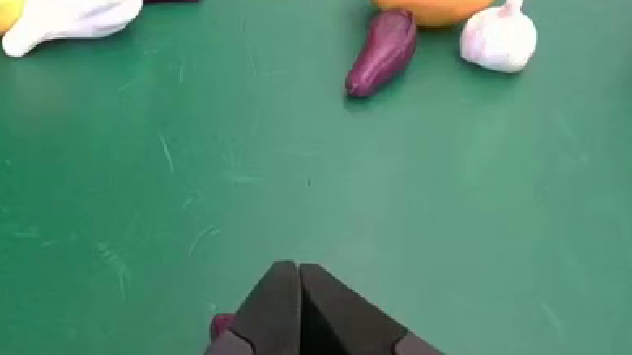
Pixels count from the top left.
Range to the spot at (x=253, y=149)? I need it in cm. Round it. 23 cm.
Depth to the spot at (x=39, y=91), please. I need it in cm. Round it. 24 cm.
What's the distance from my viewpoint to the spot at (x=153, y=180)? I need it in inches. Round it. 8 in.
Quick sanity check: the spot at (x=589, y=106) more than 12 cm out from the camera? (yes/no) Yes.
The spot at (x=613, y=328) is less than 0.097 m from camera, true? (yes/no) No.
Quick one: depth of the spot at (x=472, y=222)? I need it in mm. 209 mm.
